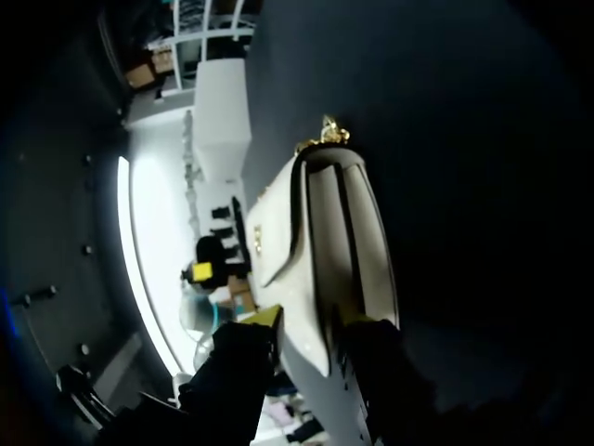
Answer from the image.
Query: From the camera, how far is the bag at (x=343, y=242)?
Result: 99 mm
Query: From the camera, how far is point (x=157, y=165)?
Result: 2279 mm
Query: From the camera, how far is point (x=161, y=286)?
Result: 2255 mm
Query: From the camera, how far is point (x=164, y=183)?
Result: 2339 mm
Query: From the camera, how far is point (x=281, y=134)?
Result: 242 mm
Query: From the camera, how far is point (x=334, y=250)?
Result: 99 mm
